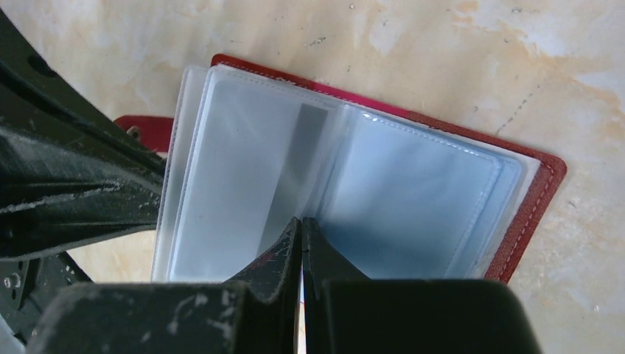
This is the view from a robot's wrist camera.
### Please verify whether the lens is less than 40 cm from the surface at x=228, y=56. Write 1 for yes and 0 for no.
1

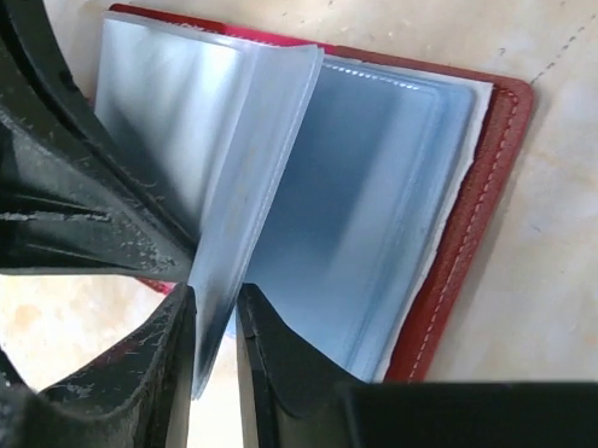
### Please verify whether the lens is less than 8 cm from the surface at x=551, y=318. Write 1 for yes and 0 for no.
0

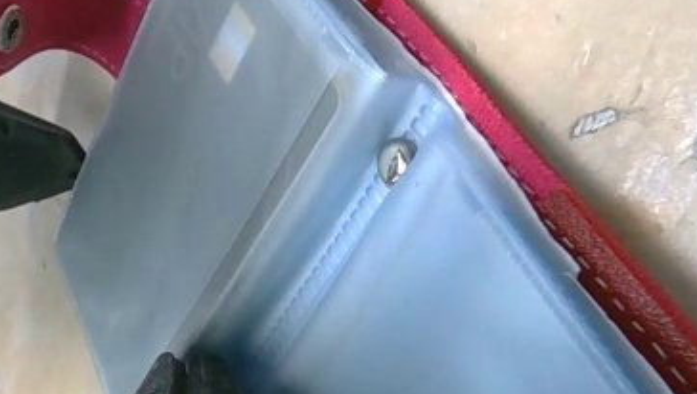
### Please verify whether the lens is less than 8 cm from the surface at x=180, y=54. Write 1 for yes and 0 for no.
0

